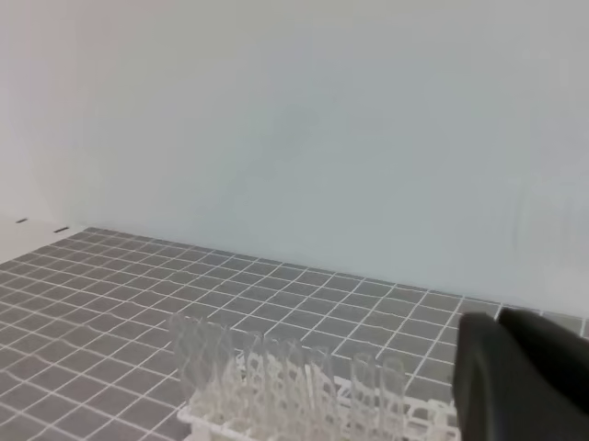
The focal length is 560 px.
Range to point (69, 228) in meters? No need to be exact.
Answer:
1.16 m.
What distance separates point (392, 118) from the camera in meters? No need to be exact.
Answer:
0.73 m.
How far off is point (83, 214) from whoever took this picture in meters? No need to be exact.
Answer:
1.15 m.
